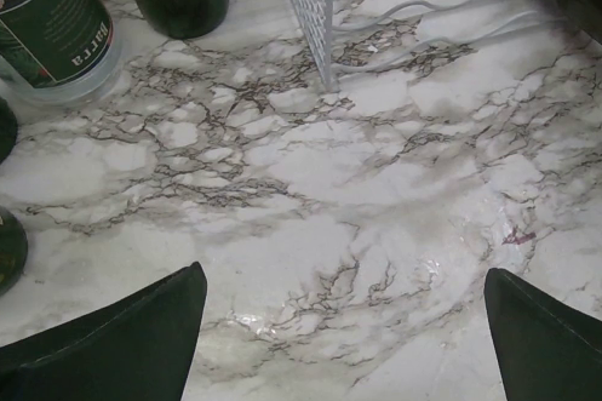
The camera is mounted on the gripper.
### As seen in the picture, which way should the gripper move horizontally to close the gap between itself and the wine bottle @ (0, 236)? Answer in JSON.
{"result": "left"}

### Would the fingertips stop short of the wine bottle with the gripper advancing 200 millimetres? Answer in JSON.
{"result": false}

